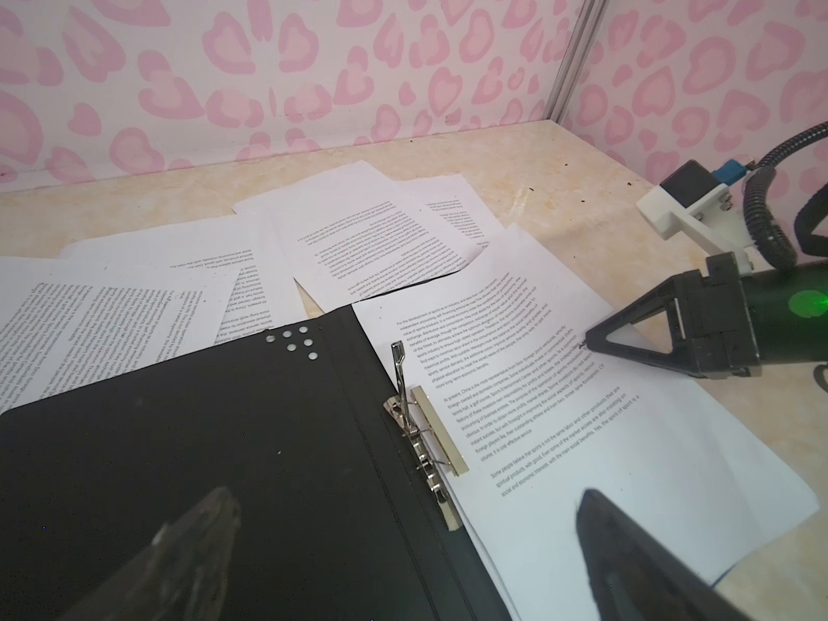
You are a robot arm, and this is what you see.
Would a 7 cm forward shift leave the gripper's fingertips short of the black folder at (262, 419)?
Yep
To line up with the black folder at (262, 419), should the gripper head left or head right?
left
